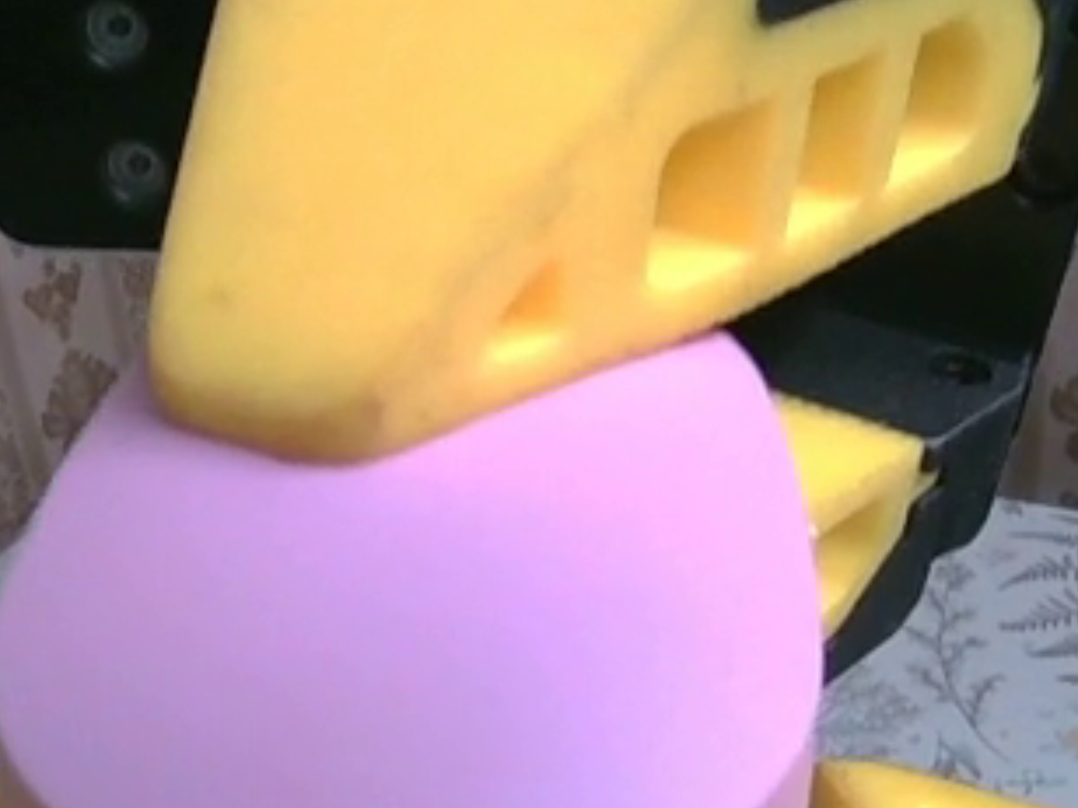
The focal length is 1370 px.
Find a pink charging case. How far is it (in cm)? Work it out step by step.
Position in the image: (411, 757)
Opposite edges: (0, 787), (807, 742)
Size in the image = √((807 − 0)² + (787 − 742)²) = 808 px
True size ≈ 3.5 cm
Depth = focal length × true size ÷ size in the image = 1370 × 3.5 ÷ 808 = 5.9 cm
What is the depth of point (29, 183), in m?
0.170
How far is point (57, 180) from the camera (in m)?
0.170
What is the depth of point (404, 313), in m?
0.069
